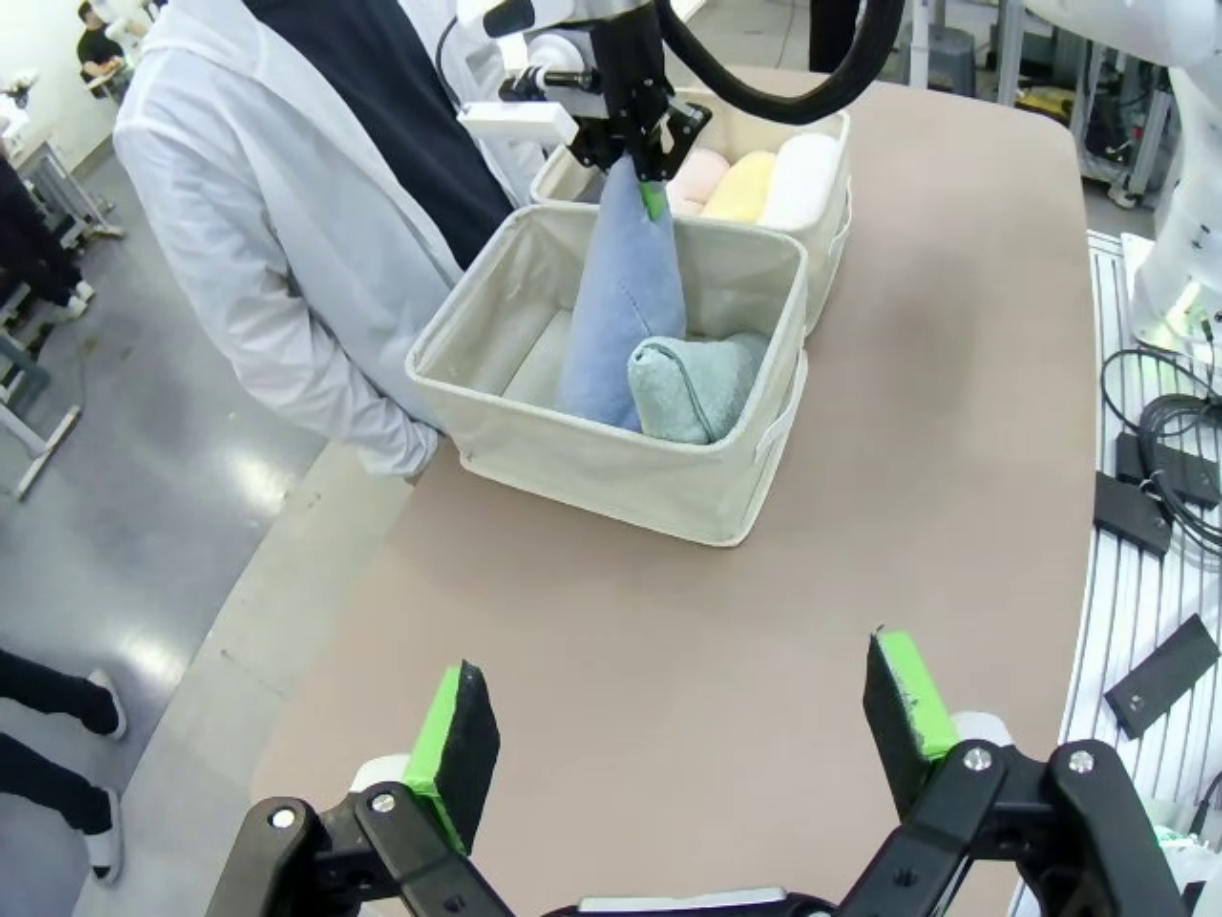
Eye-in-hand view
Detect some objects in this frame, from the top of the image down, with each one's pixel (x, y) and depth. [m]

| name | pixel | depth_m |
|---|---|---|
| beige fabric storage bin | [732, 132] | 0.700 |
| white rolled towel | [806, 165] | 0.624 |
| yellow rolled towel | [741, 193] | 0.665 |
| beige fabric storage bin | [489, 363] | 0.648 |
| teal rolled towel | [684, 392] | 0.464 |
| black rectangular plate | [1194, 478] | 0.602 |
| black rectangular plate | [1123, 511] | 0.609 |
| black rectangular plate | [1146, 694] | 0.505 |

